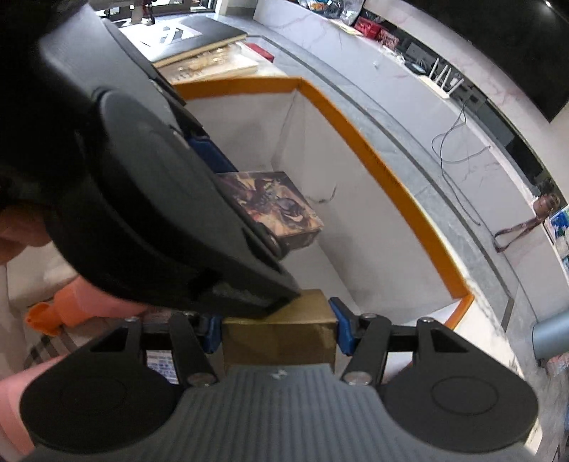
Prompt: How do point x=79, y=303 and point x=451, y=385 compare, which is closer to the camera? Answer in a sentence.
Response: Point x=451, y=385 is closer.

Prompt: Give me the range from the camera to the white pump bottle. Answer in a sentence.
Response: The camera can't see the white pump bottle from here.

Prompt: Is an orange cap in the frame?
Response: yes

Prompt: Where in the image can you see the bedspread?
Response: I'd need a view that shows the bedspread, and this one doesn't.

